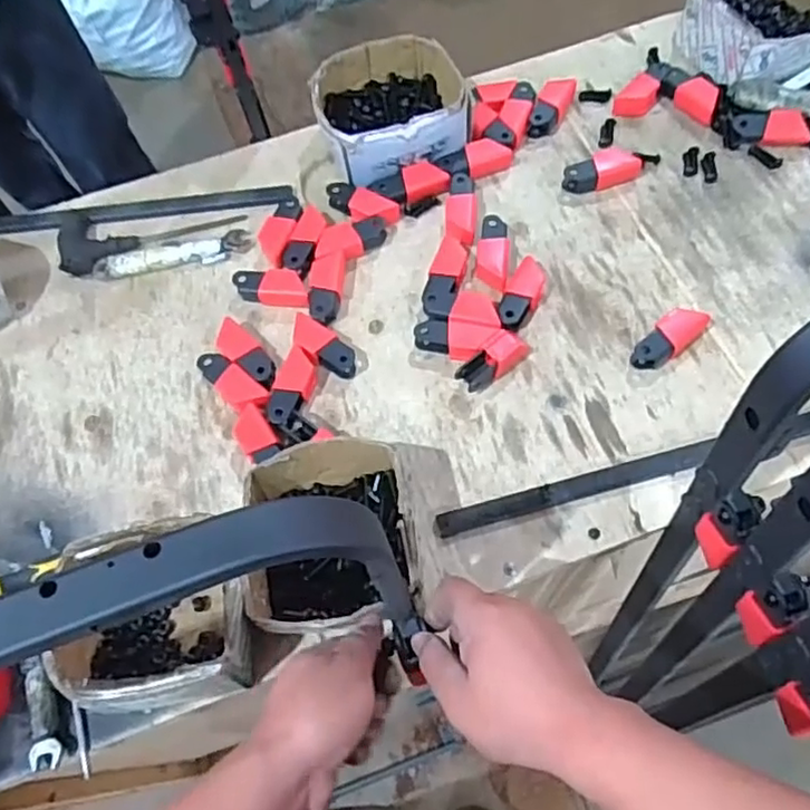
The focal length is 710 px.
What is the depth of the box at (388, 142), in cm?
87.0
